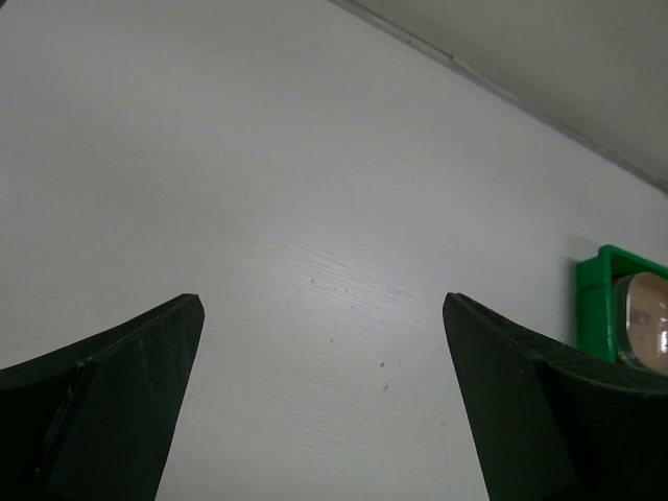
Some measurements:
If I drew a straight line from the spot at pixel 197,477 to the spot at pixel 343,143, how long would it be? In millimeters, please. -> Straight line: 432 mm.
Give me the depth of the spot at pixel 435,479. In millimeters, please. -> It's roughly 489 mm from the lens.
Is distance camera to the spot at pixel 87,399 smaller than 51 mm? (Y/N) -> N
